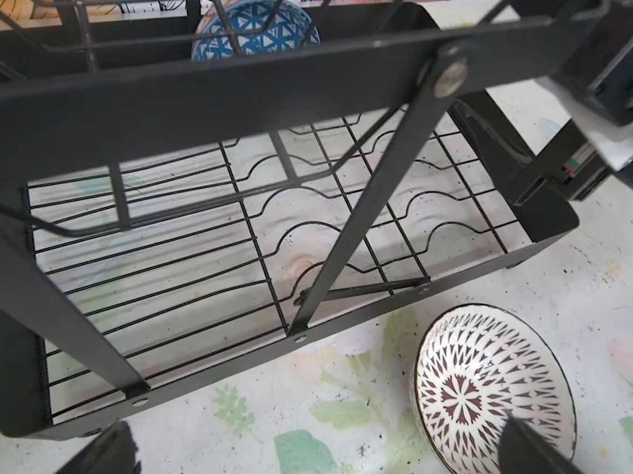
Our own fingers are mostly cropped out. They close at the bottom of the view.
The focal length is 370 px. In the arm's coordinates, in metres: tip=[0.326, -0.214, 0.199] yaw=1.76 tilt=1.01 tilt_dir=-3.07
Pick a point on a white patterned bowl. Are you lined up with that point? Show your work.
White patterned bowl: pixel (488, 374)
Spot straight below the gripper: (264, 460)
Offset right in the picture ≈ 0.173 m
Offset up in the picture ≈ 0.056 m
Picture right, in the arm's axes = (cos(yaw), sin(yaw)) = (cos(1.76), sin(1.76)) = (-0.188, 0.982)
Picture up, in the arm's axes = (-sin(yaw), cos(yaw)) = (-0.982, -0.188)
Move = offset right × picture right + offset up × picture up = 0.173 × (-0.188, 0.982) + 0.056 × (-0.982, -0.188) = (-0.088, 0.159) m
Goal = tip + move = (0.326, -0.214) + (-0.088, 0.159) = (0.238, -0.055) m
Length of the move = √((-0.088)² + 0.159²) = 0.182 m
Lined up (within 0.02 m)? 0.182 ≥ 0.02, so no
